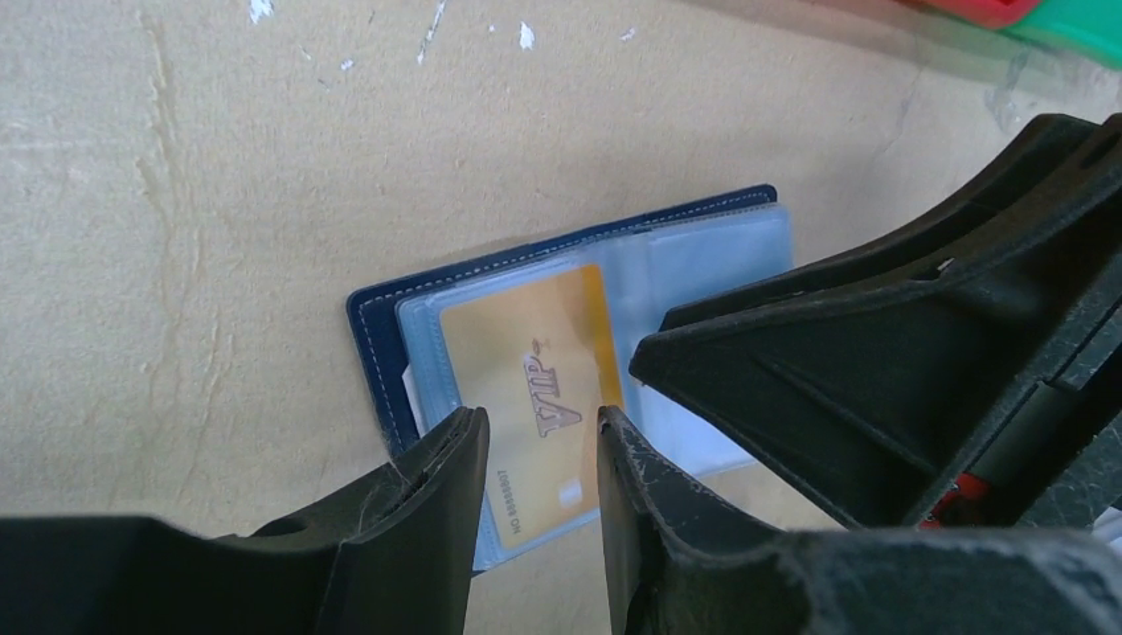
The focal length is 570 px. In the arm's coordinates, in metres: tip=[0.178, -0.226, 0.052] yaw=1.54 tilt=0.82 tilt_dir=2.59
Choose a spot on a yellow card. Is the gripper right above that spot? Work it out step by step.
Yellow card: at (527, 336)
Where the gripper would land: (495, 390)
Error right in the picture ≈ 0.011 m
Error up in the picture ≈ 0.016 m
Picture right, in the arm's axes = (cos(yaw), sin(yaw)) = (cos(1.54), sin(1.54)) = (0.031, 1.000)
Picture up, in the arm's axes = (-sin(yaw), cos(yaw)) = (-1.000, 0.031)
Move = error right · picture right + error up · picture up = 0.011 · (0.031, 1.000) + 0.016 · (-1.000, 0.031) = (-0.016, 0.011) m
New position = tip + move = (0.178, -0.226) + (-0.016, 0.011) = (0.162, -0.215) m
Length of the move = √((-0.016)² + 0.011²) = 0.019 m
Lined up (within 0.02 m)? 0.019 < 0.02, so yes
